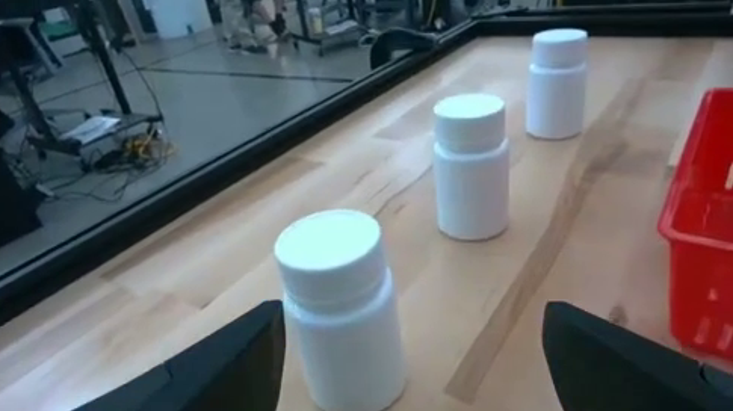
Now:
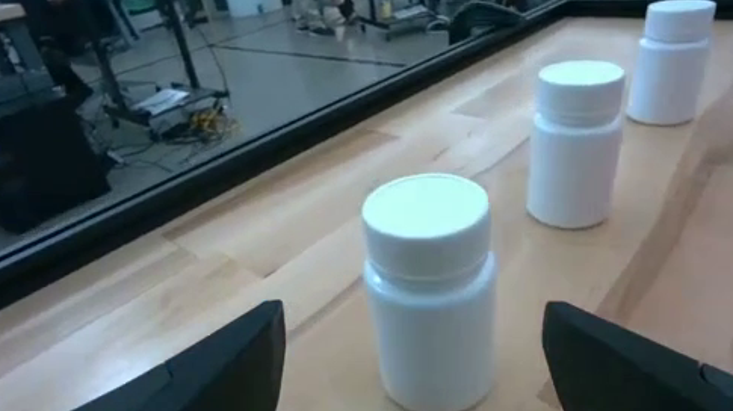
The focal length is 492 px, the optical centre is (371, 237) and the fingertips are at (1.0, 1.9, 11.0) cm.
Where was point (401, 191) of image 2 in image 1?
[306, 229]
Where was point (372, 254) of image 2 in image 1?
[286, 285]
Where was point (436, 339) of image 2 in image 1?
[347, 352]
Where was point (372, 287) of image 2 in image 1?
[291, 313]
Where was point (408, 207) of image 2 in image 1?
[312, 243]
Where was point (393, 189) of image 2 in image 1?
[300, 227]
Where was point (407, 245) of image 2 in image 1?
[312, 276]
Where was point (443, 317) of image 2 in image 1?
[350, 334]
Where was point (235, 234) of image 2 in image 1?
[172, 269]
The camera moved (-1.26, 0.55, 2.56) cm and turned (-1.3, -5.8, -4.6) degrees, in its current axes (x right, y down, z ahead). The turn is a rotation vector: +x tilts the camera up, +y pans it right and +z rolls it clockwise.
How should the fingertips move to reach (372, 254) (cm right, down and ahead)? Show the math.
Match in image 1: (286, 285)
Lens distortion: small
Corrected for the turn = (286, 285) rotated by (1.3, 5.8, 4.6) degrees = (334, 268)
Disparity in x = 334 - 372 = -38 px
Pixels from centre = 334 - 371 = -37 px
Depth = (focal length * move right - pixels from centre * move ahead) / disparity = (492 * (-1.26) - (-37) * 2.56) / (-38) = (-619.92 - (-94.72)) / (-38) = -525.2 / (-38) = 13.8 cm
Right of the camera = (x - centre x) * depth / focal length = (372 - 371) * 13.8 / 492 = 0.0 cm
Down from the camera = (y - centre y) * depth / focal length = (254 - 237) * 13.8 / 492 = 0.5 cm
Offset = (right, down, depth) - fingertips = (0.0, 0.5, 13.8) - (1.0, 1.9, 11.0) = (-1.0, -1.4, 2.8) cm
Between the fingers? no
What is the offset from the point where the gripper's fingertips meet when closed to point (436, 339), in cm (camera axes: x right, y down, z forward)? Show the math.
Match in image 1: (347, 352)
Lens distortion: small
Corrected for the turn = (347, 352) rotated by (1.3, 5.8, 4.6) degrees = (388, 340)
Disparity in x = 388 - 436 = -48 px
Pixels from centre = 388 - 371 = 17 px
Depth = (focal length * move right - pixels from centre * move ahead) / disparity = (492 * (-1.26) - 17 * 2.56) / (-48) = (-619.92 - 43.52) / (-48) = -663.44 / (-48) = 13.8 cm
Right of the camera = (x - centre x) * depth / focal length = (436 - 371) * 13.8 / 492 = 1.8 cm
Down from the camera = (y - centre y) * depth / focal length = (339 - 237) * 13.8 / 492 = 2.9 cm
Offset = (right, down, depth) - fingertips = (1.8, 2.9, 13.8) - (1.0, 1.9, 11.0) = (0.8, 1.0, 2.8) cm
Between the fingers? no
